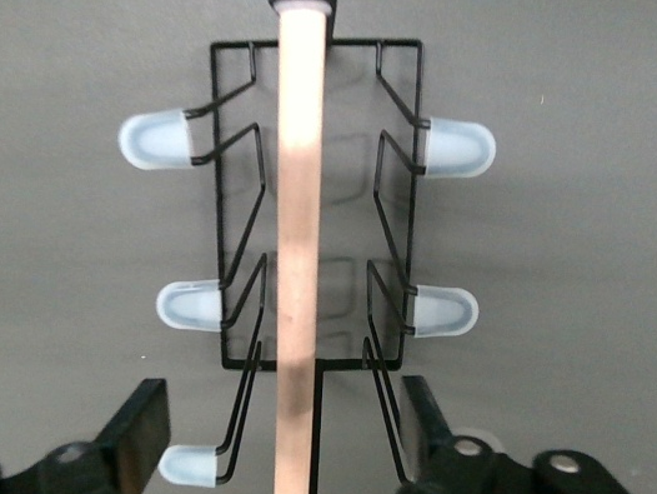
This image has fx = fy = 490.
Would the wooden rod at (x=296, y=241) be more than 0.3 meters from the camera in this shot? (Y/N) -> N.
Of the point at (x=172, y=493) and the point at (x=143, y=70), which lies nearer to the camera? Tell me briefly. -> The nearer one is the point at (x=143, y=70).
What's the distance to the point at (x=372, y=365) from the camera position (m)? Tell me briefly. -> It's about 0.364 meters away.
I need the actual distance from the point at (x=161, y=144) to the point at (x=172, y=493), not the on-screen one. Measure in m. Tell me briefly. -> approx 0.346 meters
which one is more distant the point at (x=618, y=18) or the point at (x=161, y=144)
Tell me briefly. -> I think the point at (x=618, y=18).
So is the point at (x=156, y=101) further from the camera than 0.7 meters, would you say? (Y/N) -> N.
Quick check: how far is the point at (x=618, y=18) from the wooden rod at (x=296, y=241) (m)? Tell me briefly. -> It comes to 0.280 meters.
